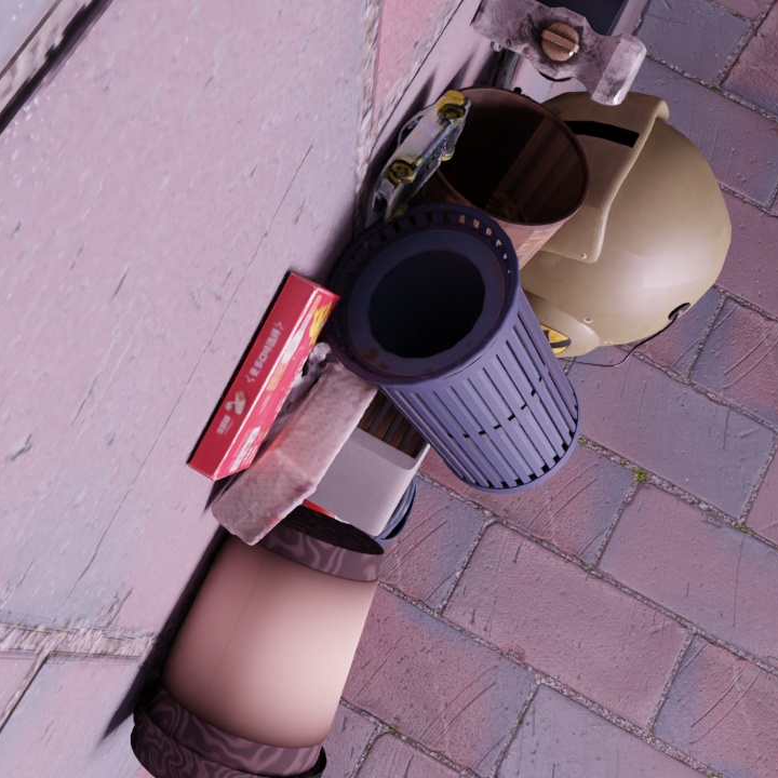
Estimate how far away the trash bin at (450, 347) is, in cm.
76.3
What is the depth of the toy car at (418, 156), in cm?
67.6
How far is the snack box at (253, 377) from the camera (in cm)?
62.8
